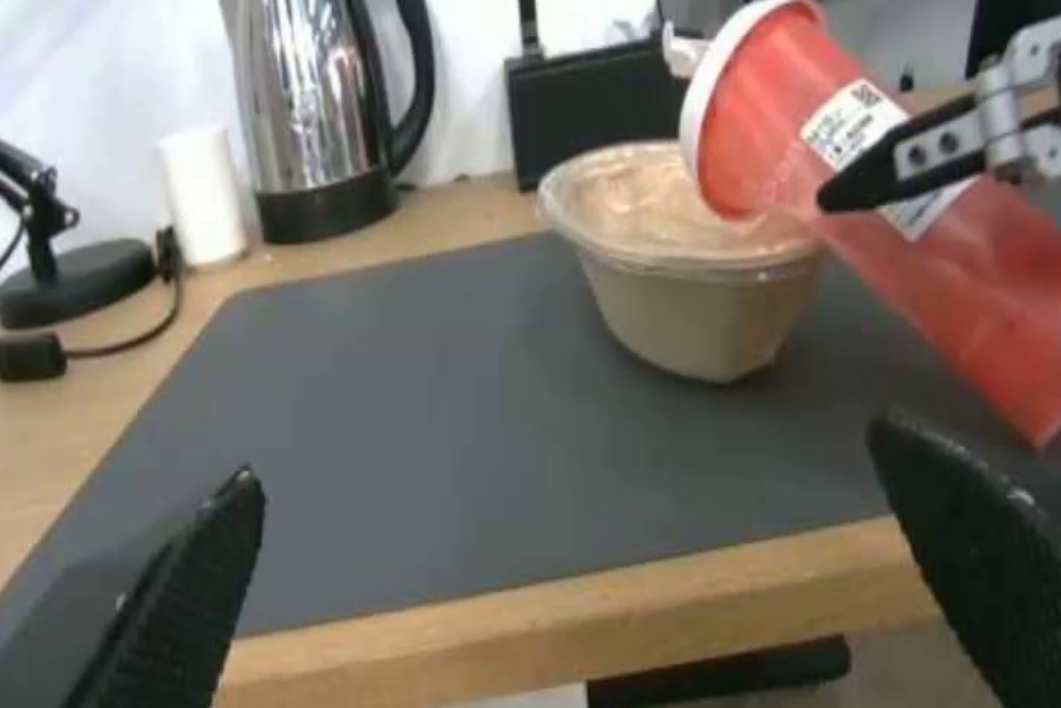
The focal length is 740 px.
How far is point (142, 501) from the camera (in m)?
0.357
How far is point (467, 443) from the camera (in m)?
0.356
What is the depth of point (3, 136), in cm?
83.6
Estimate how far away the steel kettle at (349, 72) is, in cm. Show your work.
Physical size ≈ 19.9 cm
Endpoints: (237, 83), (434, 64)
Apparent size = sqrt((434 - 237)^2 + (83 - 64)^2) = 198 px
Distance = focal length * physical size / apparent size = 740 * 19.9 / 198 = 74.4 cm
